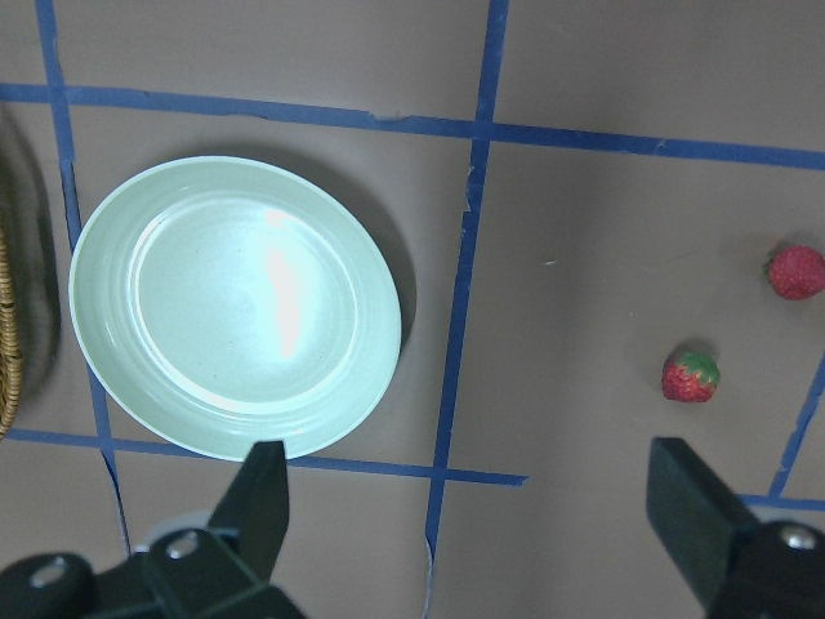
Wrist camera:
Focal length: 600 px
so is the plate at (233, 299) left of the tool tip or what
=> Yep
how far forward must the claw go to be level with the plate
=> 0.215 m
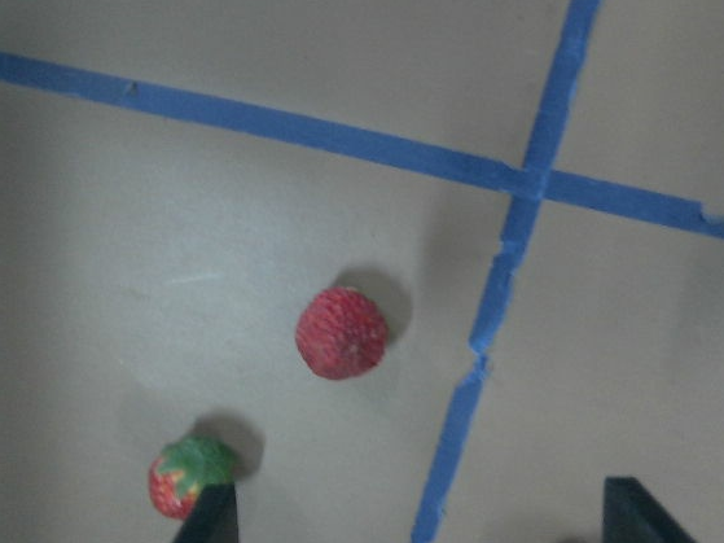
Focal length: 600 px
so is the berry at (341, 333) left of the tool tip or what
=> Yep
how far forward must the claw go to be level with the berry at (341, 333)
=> 0.035 m
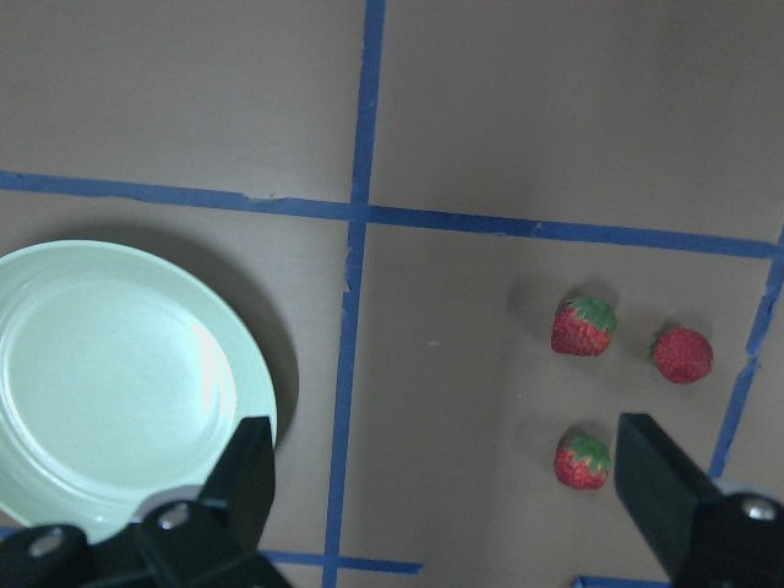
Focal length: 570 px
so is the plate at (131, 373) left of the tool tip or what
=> Yep
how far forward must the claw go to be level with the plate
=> 0.170 m
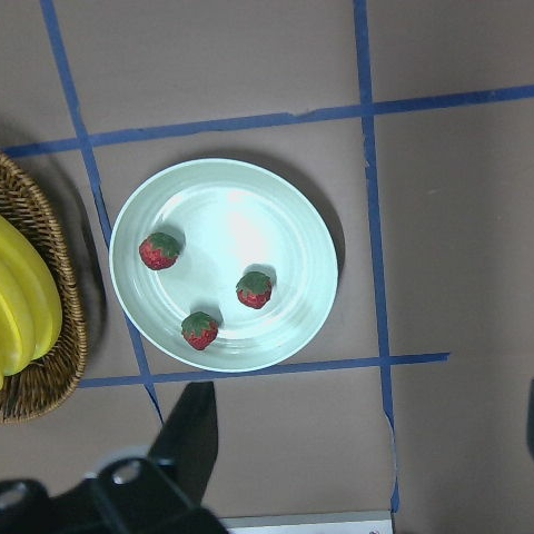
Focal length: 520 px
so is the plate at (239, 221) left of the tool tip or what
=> Yep
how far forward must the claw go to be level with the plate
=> 0.299 m
